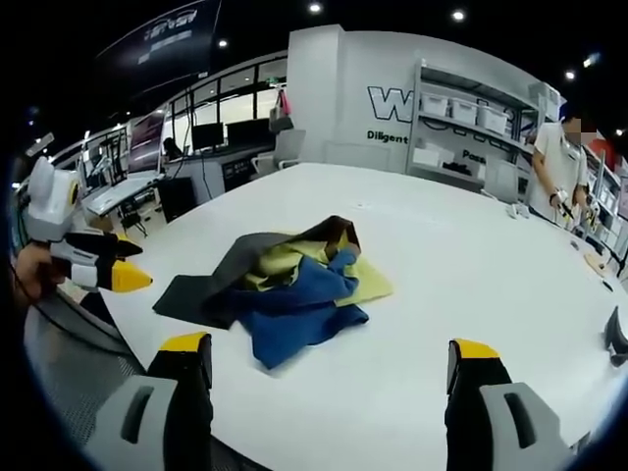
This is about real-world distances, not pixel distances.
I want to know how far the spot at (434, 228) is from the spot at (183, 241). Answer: 620 millimeters
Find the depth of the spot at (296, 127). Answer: 2371 millimeters
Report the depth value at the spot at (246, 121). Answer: 2938 millimeters
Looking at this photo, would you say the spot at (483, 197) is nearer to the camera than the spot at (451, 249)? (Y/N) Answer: N
